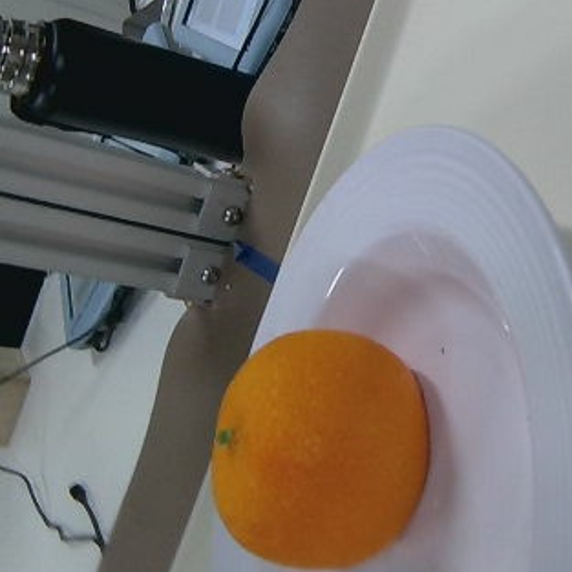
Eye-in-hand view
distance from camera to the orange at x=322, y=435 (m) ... 0.22
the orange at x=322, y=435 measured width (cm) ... 6
